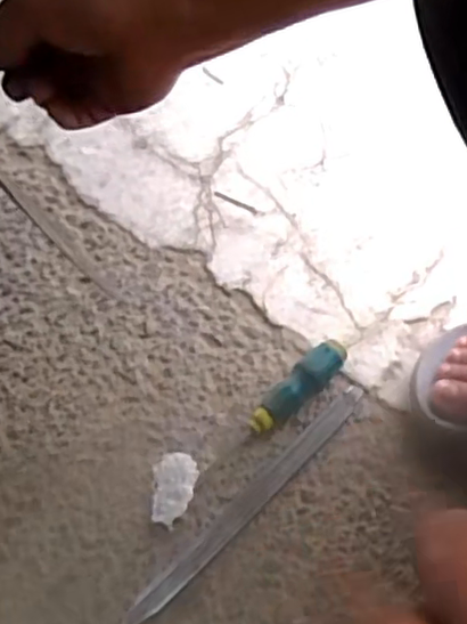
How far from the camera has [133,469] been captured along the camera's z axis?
549 mm

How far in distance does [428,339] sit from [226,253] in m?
0.206

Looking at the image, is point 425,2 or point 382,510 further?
point 382,510

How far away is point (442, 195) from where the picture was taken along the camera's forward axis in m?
0.678

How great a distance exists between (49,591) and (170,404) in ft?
0.592

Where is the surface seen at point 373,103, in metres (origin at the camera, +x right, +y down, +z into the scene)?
(0.147, -0.203, 0.739)

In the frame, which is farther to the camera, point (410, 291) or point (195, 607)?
point (410, 291)

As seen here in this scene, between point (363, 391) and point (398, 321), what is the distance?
0.261 feet

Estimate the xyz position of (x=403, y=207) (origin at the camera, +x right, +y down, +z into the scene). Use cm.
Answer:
(16.8, -9.6, 67.8)

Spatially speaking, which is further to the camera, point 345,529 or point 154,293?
point 154,293

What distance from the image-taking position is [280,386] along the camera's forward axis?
0.562m

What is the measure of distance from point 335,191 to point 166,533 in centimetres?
37.2

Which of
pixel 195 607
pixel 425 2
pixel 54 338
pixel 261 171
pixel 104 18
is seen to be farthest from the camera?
pixel 261 171

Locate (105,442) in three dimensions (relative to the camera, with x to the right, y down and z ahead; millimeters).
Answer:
(-106, 112, 563)

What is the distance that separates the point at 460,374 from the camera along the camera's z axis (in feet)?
1.749

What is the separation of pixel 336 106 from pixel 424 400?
344mm

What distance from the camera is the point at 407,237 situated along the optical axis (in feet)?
2.164

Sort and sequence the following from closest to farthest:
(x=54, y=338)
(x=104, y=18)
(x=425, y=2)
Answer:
(x=425, y=2), (x=104, y=18), (x=54, y=338)

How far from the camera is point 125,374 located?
59.9 centimetres

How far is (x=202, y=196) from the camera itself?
0.698 m

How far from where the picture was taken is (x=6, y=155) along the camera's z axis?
0.744 m

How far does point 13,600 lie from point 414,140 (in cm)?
56.6

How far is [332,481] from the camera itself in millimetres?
535
